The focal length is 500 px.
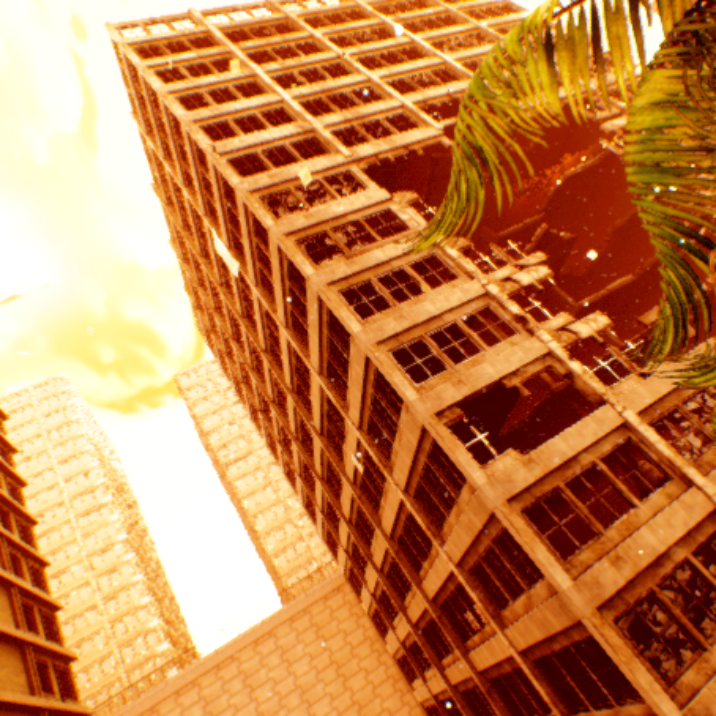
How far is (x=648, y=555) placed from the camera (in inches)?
468

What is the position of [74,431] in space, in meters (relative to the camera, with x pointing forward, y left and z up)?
(73.57, 41.25, -10.82)

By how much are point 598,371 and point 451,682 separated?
1559 cm

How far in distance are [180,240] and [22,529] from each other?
21551mm

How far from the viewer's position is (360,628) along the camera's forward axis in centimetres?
5071

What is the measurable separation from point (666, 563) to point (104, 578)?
66.5 metres

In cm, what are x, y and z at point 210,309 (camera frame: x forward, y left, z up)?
(3681, 1067, 341)

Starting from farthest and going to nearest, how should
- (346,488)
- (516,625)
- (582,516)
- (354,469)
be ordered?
(346,488), (354,469), (516,625), (582,516)

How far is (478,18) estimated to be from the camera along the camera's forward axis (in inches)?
1395

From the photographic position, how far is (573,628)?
11.9 metres

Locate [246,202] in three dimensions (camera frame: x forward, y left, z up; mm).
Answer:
(20003, 4333, 6017)

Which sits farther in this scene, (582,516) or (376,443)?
(376,443)

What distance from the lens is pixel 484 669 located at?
18306 millimetres

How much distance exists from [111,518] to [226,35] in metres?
58.9

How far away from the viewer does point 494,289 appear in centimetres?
1732

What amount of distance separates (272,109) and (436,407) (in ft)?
58.7

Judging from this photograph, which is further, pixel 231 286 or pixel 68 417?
pixel 68 417

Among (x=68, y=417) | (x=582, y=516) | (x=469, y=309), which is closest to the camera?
(x=582, y=516)

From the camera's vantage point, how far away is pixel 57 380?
78924 mm

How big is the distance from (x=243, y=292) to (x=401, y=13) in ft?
76.7

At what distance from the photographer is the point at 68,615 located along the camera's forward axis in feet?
191

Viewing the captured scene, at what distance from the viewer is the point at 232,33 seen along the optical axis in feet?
98.0

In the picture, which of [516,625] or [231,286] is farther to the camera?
[231,286]
